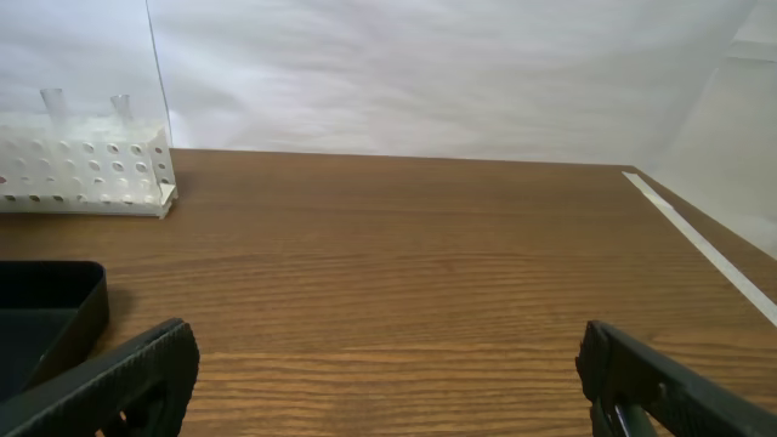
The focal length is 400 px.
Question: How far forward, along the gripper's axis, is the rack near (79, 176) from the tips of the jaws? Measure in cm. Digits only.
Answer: 30.2

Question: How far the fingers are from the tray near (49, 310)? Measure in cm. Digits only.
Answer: 34.4

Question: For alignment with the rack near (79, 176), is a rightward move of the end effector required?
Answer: No.

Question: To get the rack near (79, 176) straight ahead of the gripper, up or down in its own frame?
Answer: down

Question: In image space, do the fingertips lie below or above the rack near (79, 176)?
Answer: Below.

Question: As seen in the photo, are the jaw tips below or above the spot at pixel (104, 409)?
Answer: Above.

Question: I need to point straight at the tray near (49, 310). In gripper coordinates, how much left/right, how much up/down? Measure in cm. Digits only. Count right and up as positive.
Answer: [-27.1, -13.6]

